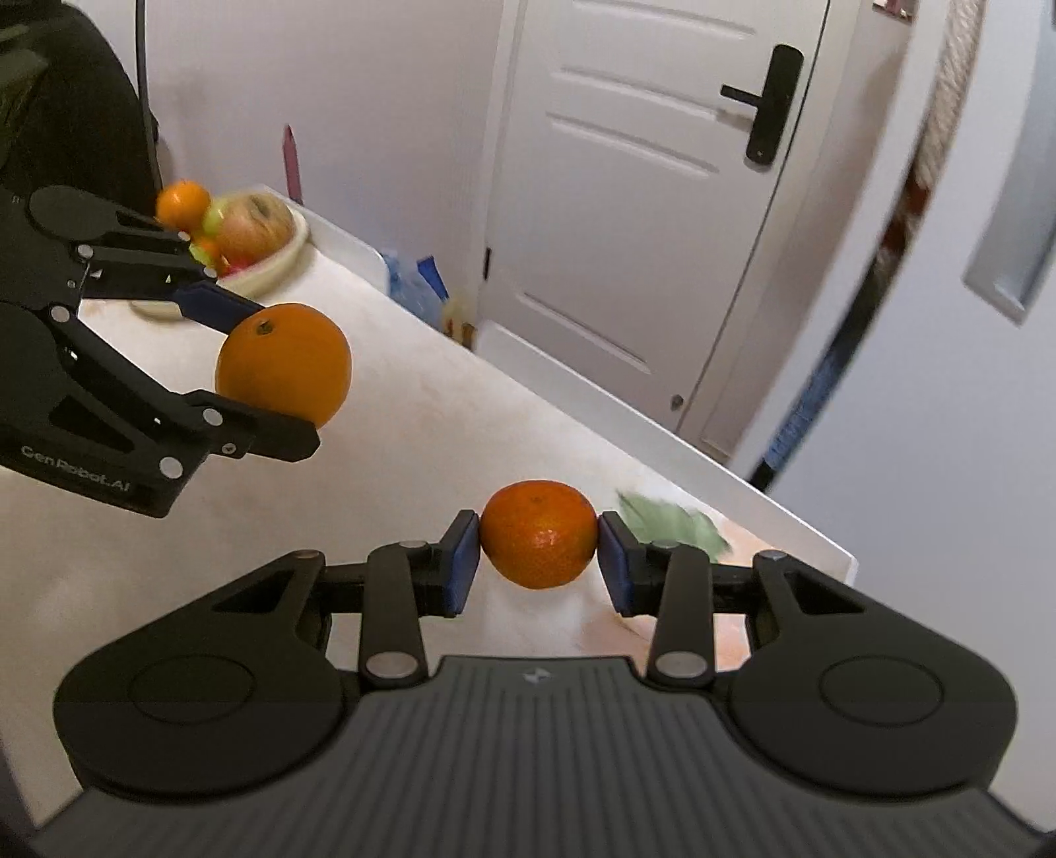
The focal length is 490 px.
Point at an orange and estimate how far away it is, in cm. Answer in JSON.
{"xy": [284, 363], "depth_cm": 15.6}
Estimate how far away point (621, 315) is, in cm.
130.2
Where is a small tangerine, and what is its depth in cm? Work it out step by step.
Location: (538, 532)
Edges: (539, 480), (539, 589)
Apparent size = 589 - 480 = 109 px
Physical size ≈ 3.1 cm
Depth = focal length · physical size / apparent size = 490 · 3.1 / 109 = 13.9 cm
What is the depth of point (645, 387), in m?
1.36
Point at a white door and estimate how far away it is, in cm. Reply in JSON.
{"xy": [627, 165], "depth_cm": 107.5}
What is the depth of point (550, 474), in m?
0.28
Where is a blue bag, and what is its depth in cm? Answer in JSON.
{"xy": [423, 291], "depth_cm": 109.4}
